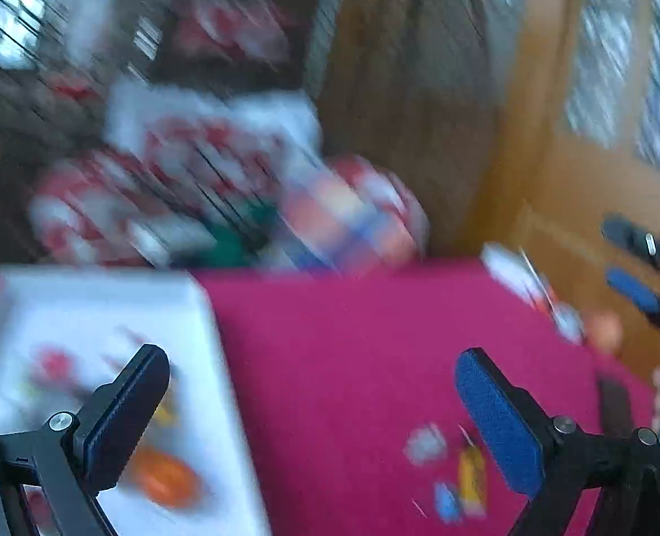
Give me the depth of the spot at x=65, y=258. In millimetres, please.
358 mm
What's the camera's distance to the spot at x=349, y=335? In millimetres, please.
429 mm
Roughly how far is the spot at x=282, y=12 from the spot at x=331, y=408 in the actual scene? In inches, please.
38.9 in
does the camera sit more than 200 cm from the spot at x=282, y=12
No
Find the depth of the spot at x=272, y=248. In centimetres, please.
66.2 cm
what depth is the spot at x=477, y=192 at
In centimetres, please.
79.0 cm
